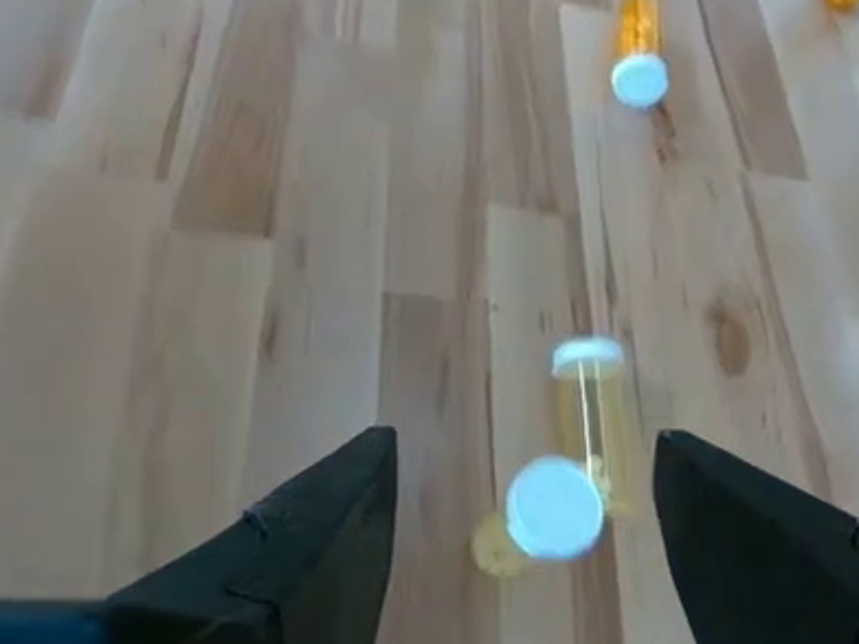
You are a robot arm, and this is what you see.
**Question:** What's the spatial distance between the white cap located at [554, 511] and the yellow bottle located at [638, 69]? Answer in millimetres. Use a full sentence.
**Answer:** The segment joining the white cap located at [554, 511] and the yellow bottle located at [638, 69] has a length of 242mm.

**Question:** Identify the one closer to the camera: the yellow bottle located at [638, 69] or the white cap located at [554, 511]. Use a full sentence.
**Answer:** Of the yellow bottle located at [638, 69] and the white cap located at [554, 511], the camera is closer to the white cap.

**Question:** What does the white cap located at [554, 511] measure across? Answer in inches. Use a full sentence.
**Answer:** The white cap located at [554, 511] is approximately 1.1in in width.

